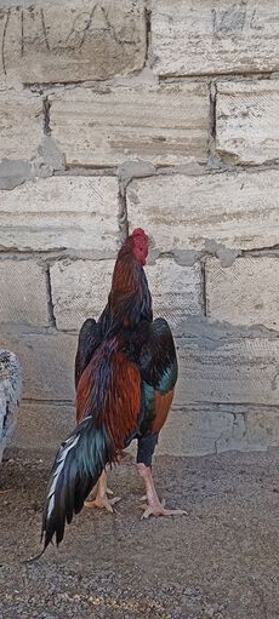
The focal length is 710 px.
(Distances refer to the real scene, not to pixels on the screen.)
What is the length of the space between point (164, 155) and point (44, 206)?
0.68 m

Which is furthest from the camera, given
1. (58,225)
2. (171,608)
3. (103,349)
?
(58,225)

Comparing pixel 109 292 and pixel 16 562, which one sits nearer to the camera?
pixel 16 562

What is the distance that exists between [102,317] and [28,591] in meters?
1.20

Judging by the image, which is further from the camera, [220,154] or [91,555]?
[220,154]

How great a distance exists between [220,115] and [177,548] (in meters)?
2.02

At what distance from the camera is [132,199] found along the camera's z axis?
3.59 meters

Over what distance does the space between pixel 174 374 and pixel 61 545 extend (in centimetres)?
88

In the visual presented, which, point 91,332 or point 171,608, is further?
point 91,332

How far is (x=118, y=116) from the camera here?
3534 mm

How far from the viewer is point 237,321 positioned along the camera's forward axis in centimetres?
359

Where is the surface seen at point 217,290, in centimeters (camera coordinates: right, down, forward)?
(40, -10, 358)

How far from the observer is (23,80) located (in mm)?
3598

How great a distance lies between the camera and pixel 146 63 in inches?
137

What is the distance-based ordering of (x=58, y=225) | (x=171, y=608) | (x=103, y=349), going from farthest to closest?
(x=58, y=225) → (x=103, y=349) → (x=171, y=608)

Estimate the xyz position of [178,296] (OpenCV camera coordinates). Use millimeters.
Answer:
(203, -68, 3623)

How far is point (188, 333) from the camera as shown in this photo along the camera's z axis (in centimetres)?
365

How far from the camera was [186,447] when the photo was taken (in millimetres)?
3777

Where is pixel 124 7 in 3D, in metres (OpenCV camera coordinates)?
(-0.07, -1.45, 3.44)

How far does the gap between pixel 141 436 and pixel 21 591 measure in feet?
2.84

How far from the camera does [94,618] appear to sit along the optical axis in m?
2.42

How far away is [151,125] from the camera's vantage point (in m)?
3.51

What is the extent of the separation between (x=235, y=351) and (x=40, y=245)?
45.7 inches
